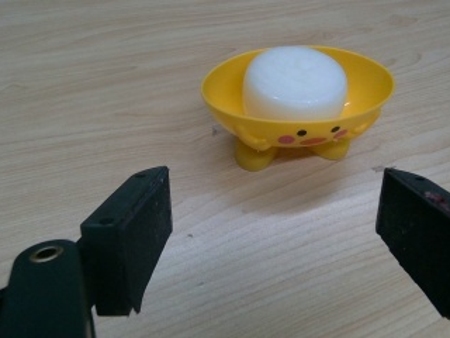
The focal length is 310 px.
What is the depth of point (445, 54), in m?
0.323
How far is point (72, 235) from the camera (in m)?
0.186
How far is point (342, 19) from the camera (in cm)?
35.5
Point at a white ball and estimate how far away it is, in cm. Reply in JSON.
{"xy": [296, 86], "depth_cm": 18.1}
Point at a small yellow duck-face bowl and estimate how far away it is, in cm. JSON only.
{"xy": [263, 135], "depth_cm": 18.3}
